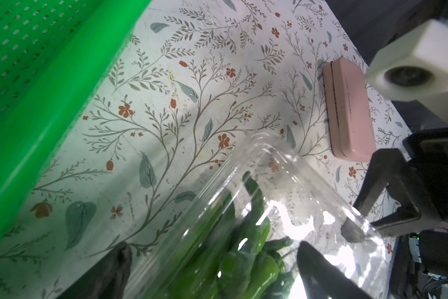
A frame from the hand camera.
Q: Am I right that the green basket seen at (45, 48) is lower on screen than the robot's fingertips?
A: no
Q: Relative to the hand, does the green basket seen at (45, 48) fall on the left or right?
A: left
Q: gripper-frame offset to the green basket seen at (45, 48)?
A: 0.144m left, then 0.097m up, then 0.107m forward
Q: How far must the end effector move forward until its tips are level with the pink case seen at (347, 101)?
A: around 0.209m
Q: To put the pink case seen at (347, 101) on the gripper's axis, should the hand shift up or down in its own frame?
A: up
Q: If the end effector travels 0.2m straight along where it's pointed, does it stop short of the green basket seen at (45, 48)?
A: no
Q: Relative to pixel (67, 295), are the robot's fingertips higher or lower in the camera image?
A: higher
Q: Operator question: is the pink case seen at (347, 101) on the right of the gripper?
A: yes
